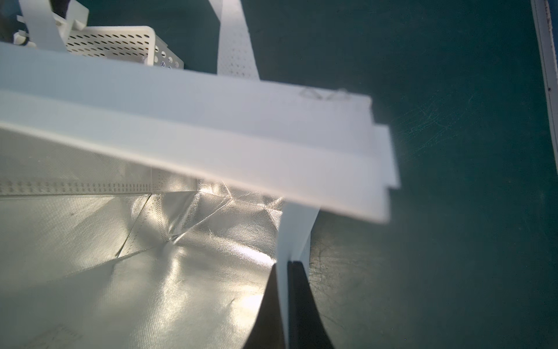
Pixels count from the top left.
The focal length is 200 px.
Q1. How far off is the spot at [372, 61] from whoever took this picture? (Unit: cm) Answer in a sentence.
A1. The spot at [372, 61] has a depth from the camera of 30.1 cm.

Q2. What depth would a depth sensor at the camera report for the spot at [381, 314]? (Unit: cm) Answer in a sentence.
A2. The depth at the spot at [381, 314] is 28.8 cm.

Q3. what's the real distance the spot at [392, 43] to the spot at [503, 237]
(Unit: cm) Answer in a sentence.
A3. The real-world distance between the spot at [392, 43] and the spot at [503, 237] is approximately 29.5 cm.

Q4. Estimate the real-world distance between the spot at [406, 58] and the spot at [372, 61]. (Unit: cm) Answer in a sentence.
A4. Taking depth into account, the spot at [406, 58] and the spot at [372, 61] are 4.7 cm apart.

